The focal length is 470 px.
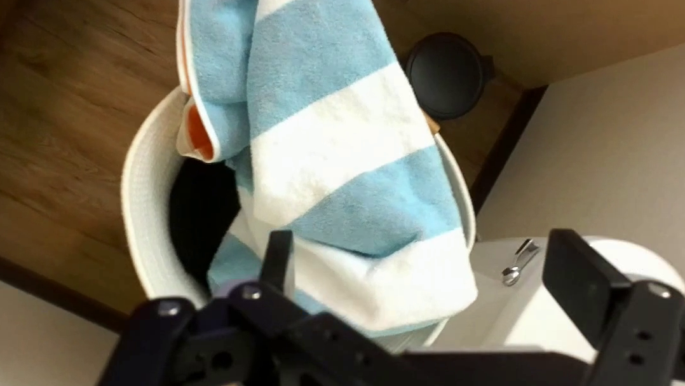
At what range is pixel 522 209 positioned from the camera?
118.0 centimetres

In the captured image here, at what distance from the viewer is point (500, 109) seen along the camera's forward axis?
1460 mm

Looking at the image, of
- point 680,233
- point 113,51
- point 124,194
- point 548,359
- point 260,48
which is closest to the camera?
point 548,359

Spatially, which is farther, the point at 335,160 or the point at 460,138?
the point at 460,138

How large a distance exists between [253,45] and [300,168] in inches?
5.19

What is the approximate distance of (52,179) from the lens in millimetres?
1199

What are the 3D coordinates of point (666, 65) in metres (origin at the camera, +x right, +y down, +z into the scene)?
(0.661, -0.261, 0.970)

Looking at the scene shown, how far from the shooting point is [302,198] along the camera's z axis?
1.664 ft

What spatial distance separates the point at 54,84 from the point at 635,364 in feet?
4.54

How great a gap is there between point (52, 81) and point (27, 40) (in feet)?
0.36

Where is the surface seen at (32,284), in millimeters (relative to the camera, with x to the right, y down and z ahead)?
(-780, 230, 1157)

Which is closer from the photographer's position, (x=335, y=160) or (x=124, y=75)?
(x=335, y=160)

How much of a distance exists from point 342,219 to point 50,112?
103.9 cm

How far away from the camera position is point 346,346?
0.09m

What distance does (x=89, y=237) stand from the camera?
4.024ft

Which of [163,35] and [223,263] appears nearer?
[223,263]

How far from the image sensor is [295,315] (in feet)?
0.35

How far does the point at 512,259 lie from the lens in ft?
2.23

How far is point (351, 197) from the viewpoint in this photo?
1.622 feet

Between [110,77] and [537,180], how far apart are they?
112.4 centimetres

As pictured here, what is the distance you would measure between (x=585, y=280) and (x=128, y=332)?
0.403 feet

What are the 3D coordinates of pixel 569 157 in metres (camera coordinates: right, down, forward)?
(0.533, -0.084, 1.109)

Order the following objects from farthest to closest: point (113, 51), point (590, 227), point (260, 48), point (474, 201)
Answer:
point (474, 201) > point (113, 51) > point (590, 227) > point (260, 48)
